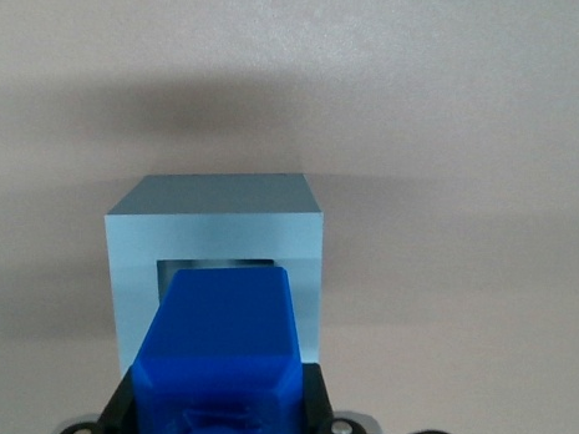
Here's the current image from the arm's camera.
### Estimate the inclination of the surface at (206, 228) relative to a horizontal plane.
approx. 1 degree

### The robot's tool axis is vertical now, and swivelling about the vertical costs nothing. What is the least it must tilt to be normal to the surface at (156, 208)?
approx. 89 degrees

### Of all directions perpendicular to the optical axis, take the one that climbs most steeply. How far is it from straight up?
approx. 73 degrees

